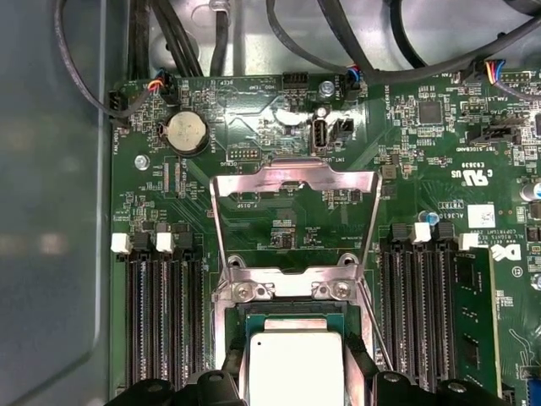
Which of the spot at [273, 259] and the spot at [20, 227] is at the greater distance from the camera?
The spot at [273, 259] sits farther back.
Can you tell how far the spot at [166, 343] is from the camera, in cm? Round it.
Its depth is about 16cm.
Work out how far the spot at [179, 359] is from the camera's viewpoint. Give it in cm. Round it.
Roughly 16cm.
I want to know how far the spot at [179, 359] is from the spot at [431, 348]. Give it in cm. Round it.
It comes to 12cm.
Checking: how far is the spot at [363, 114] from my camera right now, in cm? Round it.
It's about 17cm away.
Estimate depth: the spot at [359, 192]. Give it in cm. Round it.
Its depth is about 17cm.
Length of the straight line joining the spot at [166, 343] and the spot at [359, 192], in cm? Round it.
About 12cm apart.
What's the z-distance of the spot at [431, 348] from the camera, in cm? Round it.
16cm, roughly.
